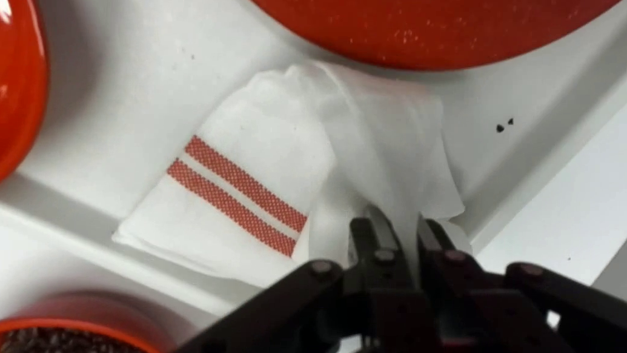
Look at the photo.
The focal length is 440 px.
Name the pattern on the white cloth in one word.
Stripes

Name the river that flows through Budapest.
The Danube

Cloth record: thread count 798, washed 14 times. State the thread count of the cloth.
798 threads per square inch

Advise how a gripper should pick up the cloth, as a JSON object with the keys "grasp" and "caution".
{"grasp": "pinch a raised fold between the fingertips", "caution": "lift slowly so it doesn't drag nearby dishes"}

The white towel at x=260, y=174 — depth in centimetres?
It's roughly 23.6 centimeters from the lens.

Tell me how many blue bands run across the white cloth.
The bands on the cloth aren't blue; there are two red ones.

